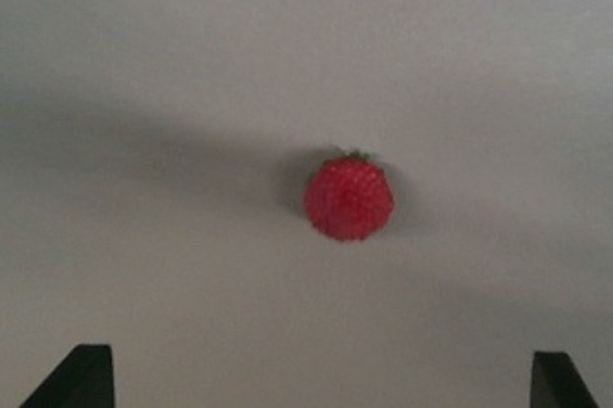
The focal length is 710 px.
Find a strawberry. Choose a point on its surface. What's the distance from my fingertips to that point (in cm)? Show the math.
Where the fingertips would meet: pixel (323, 391), depth ≈ 16.4 cm
Strawberry: pixel (348, 193), depth ≈ 25.1 cm
Forward = object depth - fingertip depth = 25.1 - 16.4 = 8.7 cm
Right of the fingertips ≈ 0.3 cm
Down from the fingertips ≈ -3.8 cm
Total distance = √(forward² + right² + down²) = √(8.7² + 0.3² + (-3.8)²) = 9.5 cm
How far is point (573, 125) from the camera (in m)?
0.264
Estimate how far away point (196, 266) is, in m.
0.273
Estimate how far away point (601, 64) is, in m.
0.259
